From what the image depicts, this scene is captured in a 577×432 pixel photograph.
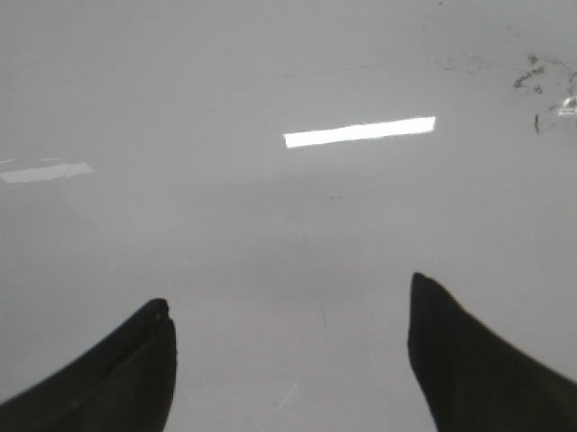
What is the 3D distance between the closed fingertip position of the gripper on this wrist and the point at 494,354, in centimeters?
5.0

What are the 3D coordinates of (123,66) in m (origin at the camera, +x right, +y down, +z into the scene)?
(-0.132, -0.114, 0.364)

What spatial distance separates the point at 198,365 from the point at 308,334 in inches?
3.80

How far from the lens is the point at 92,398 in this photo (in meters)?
0.072

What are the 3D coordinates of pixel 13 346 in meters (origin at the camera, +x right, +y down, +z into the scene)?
(-0.242, 0.125, 0.397)

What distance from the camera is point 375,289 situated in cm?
34.9

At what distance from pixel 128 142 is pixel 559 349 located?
371 millimetres

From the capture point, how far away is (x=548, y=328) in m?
0.336

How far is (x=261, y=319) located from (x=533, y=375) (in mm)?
300

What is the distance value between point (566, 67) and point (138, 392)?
1.212 ft

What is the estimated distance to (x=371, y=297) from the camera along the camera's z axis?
34.9 cm

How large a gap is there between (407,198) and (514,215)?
79 millimetres

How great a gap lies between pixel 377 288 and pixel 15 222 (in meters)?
0.311

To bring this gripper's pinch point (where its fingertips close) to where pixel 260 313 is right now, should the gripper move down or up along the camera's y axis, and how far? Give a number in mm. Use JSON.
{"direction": "down", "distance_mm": 56}

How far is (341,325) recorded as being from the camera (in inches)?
13.94

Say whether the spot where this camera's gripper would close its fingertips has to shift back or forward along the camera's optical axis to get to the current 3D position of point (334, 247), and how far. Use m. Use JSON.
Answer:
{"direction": "forward", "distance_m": 0.234}

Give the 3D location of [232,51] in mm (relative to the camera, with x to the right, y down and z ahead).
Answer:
(-43, -123, 355)

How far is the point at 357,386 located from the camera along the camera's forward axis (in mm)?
356

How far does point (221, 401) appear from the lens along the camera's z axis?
0.372 metres

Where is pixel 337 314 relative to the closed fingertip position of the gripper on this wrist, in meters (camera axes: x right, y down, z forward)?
(0.038, 0.055, 0.237)

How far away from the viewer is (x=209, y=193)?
360 mm

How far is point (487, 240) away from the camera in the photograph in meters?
0.339
